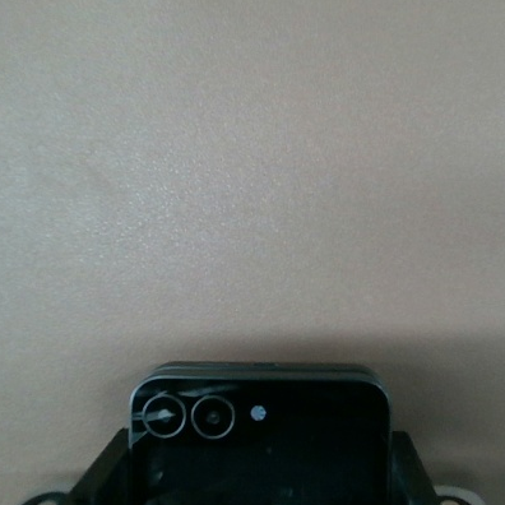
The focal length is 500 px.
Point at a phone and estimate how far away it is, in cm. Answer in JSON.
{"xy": [260, 461], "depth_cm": 13.1}
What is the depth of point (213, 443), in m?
0.13
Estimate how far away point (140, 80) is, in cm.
15.5
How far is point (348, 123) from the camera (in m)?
0.16
